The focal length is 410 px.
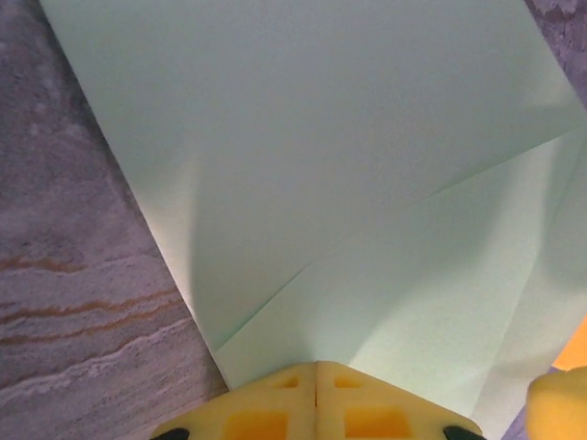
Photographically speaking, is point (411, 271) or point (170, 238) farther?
point (411, 271)

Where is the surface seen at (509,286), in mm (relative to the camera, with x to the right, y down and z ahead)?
(73, 23, 134)

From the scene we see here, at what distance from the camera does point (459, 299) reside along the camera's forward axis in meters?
0.12

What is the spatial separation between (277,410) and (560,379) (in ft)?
0.17

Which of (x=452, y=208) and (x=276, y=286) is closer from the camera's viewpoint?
(x=276, y=286)

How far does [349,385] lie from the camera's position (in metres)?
0.08

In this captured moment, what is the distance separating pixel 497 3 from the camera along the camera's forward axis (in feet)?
0.36

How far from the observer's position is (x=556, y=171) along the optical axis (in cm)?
14.4

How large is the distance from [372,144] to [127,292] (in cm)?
5.9

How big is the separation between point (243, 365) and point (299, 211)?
33 millimetres

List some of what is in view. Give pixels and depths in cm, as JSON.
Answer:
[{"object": "sheet", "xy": [322, 169], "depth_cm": 8.5}]

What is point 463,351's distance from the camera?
0.13 m

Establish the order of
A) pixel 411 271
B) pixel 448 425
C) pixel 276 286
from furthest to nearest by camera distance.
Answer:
pixel 411 271 > pixel 276 286 > pixel 448 425

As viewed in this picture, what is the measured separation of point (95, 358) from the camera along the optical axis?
0.216 ft

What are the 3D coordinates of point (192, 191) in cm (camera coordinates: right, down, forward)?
(-1.7, -0.5, 7.0)

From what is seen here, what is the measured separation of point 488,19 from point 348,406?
4.10 inches

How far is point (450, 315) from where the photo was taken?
121mm

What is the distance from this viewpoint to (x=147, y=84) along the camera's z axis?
6.3 centimetres
